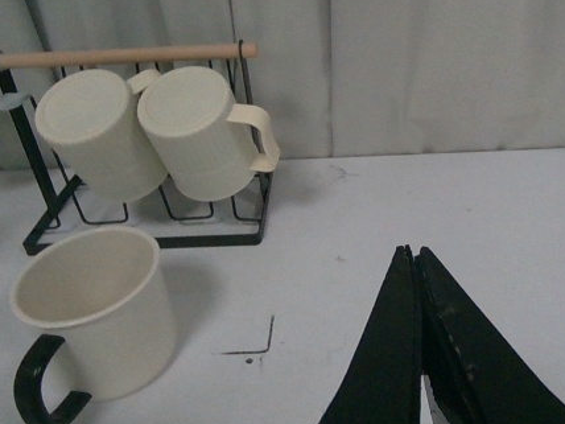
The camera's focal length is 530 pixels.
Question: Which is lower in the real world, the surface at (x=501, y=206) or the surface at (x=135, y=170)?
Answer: The surface at (x=501, y=206)

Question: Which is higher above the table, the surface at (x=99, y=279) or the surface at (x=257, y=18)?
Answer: The surface at (x=257, y=18)

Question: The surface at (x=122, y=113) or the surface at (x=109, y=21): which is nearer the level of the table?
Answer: The surface at (x=122, y=113)

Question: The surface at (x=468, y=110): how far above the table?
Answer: 2.7 inches

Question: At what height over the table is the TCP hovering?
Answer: 10.4 inches

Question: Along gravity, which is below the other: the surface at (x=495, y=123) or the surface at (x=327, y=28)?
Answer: The surface at (x=495, y=123)

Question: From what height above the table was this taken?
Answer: 13.1 inches

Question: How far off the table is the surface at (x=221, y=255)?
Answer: 0.0 inches

